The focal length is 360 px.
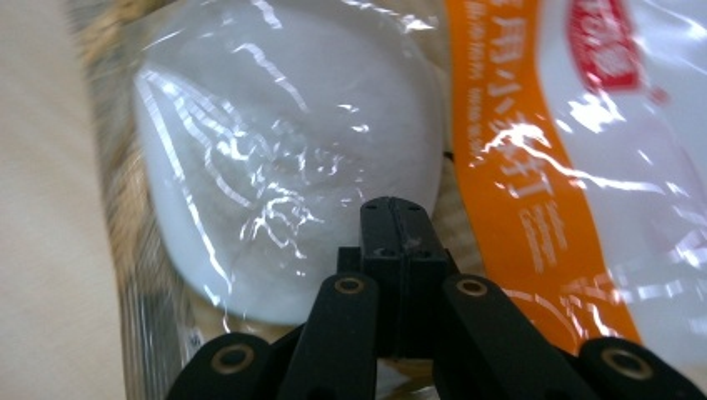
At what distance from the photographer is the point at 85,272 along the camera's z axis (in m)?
0.12

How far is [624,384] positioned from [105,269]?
0.451 feet

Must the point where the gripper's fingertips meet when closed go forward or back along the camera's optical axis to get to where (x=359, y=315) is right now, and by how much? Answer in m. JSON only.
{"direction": "back", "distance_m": 0.051}

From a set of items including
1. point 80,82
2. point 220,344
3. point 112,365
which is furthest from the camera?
point 80,82

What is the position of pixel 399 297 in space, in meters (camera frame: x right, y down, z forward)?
(0.010, 0.021, 0.076)

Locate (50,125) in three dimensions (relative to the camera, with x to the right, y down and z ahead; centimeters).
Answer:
(-10.7, -2.6, 12.7)

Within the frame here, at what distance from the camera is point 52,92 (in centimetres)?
13.0

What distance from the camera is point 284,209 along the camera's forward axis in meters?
0.11

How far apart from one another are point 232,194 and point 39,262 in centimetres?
6.9

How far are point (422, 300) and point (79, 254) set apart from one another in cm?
11.3

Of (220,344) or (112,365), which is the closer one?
(220,344)

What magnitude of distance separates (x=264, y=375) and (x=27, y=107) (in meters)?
0.14

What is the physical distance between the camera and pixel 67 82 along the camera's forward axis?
0.13 metres

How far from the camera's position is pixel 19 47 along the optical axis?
0.435ft

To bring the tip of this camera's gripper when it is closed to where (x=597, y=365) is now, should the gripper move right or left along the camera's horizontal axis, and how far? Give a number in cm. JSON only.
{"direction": "right", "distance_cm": 2.7}

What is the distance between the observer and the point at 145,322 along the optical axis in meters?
0.10

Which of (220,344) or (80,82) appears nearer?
(220,344)

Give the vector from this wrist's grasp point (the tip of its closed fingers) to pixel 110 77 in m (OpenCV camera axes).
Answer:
(-0.098, -0.051, 0.019)

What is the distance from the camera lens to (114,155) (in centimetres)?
12.7

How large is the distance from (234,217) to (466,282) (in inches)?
2.75

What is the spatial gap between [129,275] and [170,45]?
0.249 feet

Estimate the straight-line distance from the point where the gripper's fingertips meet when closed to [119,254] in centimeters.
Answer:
8.6

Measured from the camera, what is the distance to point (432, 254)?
0.08 m

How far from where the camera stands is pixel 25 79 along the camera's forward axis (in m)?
0.13

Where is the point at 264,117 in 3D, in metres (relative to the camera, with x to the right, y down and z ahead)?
(-0.029, -0.027, 0.117)

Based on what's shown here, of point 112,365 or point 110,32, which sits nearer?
point 112,365

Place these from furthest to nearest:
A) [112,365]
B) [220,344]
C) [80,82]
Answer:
1. [80,82]
2. [112,365]
3. [220,344]
